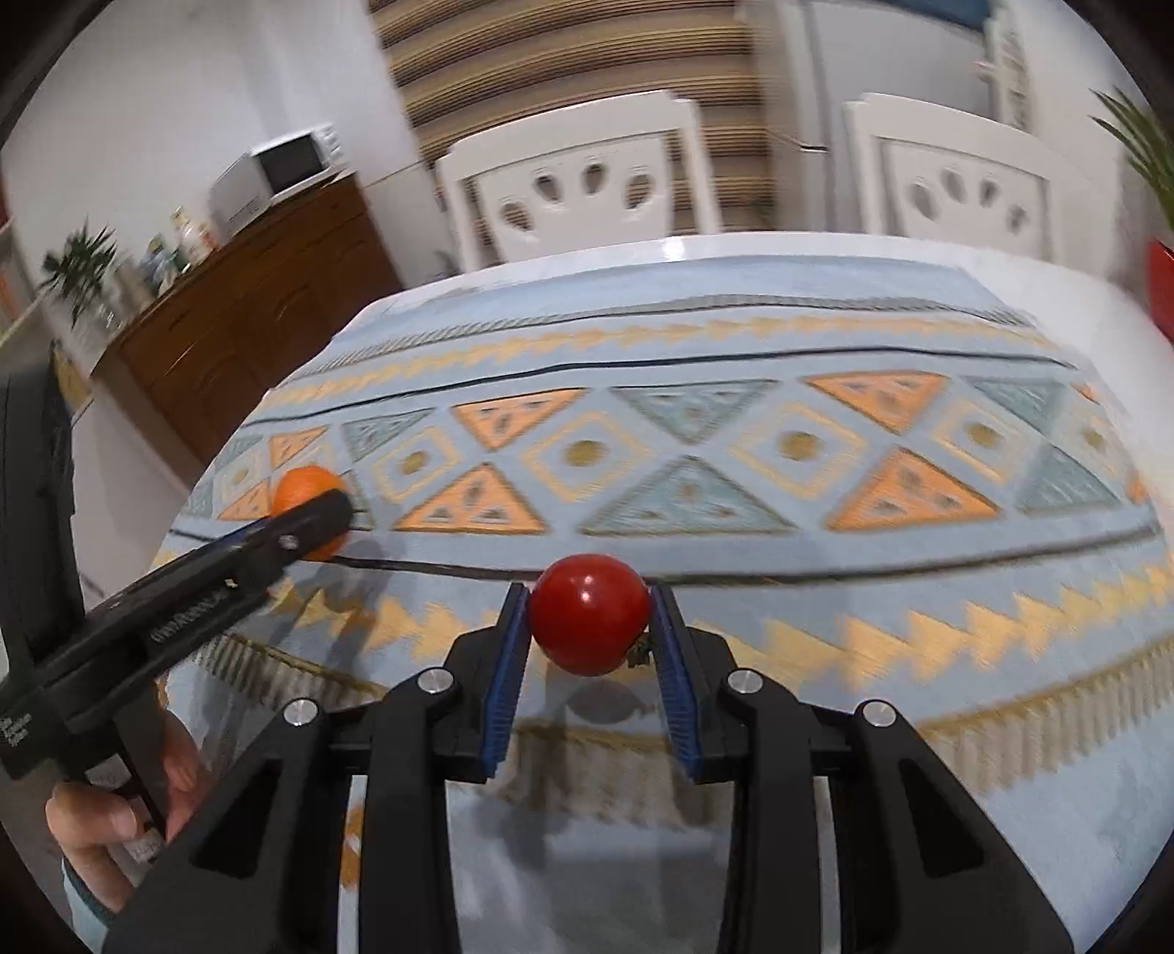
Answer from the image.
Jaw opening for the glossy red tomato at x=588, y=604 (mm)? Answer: Approximately 29 mm.
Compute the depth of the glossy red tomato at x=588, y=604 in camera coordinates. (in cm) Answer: Approximately 10.8 cm.
